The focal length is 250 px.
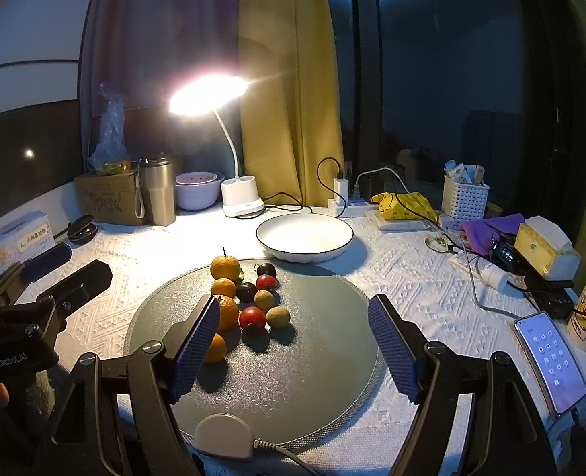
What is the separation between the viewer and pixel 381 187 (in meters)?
0.57

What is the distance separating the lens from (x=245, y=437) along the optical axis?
0.486 feet

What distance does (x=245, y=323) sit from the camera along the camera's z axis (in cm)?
26.0

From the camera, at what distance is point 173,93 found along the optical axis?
1.834ft

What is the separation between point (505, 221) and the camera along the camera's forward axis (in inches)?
16.22

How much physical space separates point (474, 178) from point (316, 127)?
16.09 inches

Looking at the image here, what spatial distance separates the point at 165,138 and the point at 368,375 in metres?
0.73

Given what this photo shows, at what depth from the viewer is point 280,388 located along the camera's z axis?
7.95 inches

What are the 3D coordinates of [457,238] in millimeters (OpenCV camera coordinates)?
(334, 2, 422)

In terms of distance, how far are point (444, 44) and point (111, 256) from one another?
101.6 centimetres

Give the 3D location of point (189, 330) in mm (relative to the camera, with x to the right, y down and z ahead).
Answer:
(-40, 36, 85)

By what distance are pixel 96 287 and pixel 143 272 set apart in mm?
294

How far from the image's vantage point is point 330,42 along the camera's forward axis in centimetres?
41.0

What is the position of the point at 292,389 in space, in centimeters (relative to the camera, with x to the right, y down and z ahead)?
(-0.1, 14.2, 20.1)

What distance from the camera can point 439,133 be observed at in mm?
587

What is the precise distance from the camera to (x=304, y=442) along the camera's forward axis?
15.1cm

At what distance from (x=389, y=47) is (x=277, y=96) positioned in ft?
1.17

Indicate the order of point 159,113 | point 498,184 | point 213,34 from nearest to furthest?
point 213,34
point 159,113
point 498,184

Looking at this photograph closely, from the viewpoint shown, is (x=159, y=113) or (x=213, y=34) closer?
(x=213, y=34)

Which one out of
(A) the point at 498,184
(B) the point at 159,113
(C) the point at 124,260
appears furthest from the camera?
(A) the point at 498,184

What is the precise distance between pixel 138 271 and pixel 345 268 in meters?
0.35

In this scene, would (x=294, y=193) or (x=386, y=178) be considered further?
(x=294, y=193)

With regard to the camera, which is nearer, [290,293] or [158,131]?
[290,293]
